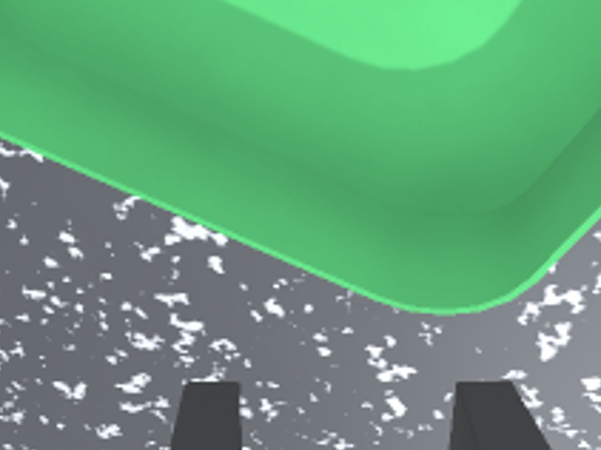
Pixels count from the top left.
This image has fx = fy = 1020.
(1) how far behind pixel (440, 277), depth-wise, is pixel (408, 385) (centimetres)? Answer in JSON.
Solution: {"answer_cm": 9.0}
(2) In this photo, does pixel (206, 44) lie less than 18 cm from the point the shot was taken from? Answer in JSON.
Solution: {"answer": false}
(3) Give me the depth of pixel (223, 348). Measure in centimetres. Answer in JSON.
Solution: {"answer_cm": 41.4}
(4) I want to know how far pixel (52, 126) is from the camera. Measure in centimetres. Answer in JSON.
Solution: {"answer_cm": 29.9}
(5) What's the z-distance of pixel (118, 98) from the camera (centimetres)? Answer in JSON.
Solution: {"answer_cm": 31.8}
(6) distance camera pixel (377, 101)
Measure in centimetres. Answer in JSON.
Solution: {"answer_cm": 30.8}
